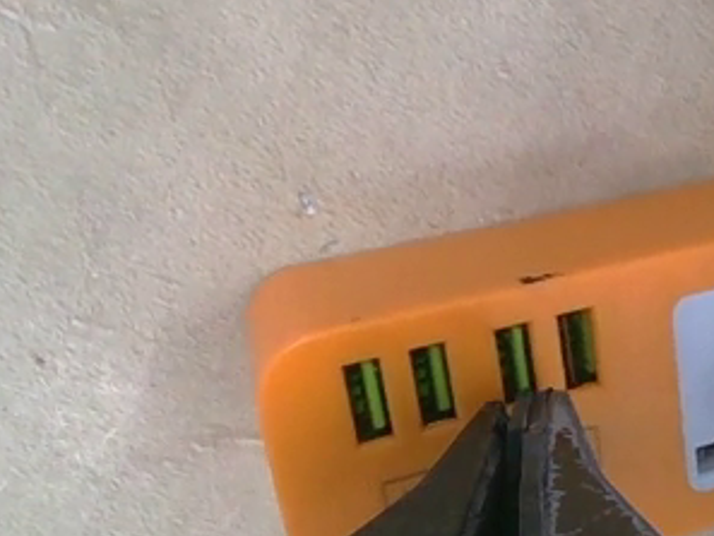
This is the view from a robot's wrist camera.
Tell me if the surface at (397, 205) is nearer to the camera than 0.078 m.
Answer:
no
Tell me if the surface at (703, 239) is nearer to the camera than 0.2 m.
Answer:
yes
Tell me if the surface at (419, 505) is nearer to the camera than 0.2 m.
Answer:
yes
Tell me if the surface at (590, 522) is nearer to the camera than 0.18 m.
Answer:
yes
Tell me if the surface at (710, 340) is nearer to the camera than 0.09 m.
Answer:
no
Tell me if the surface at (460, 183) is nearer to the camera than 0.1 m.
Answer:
no
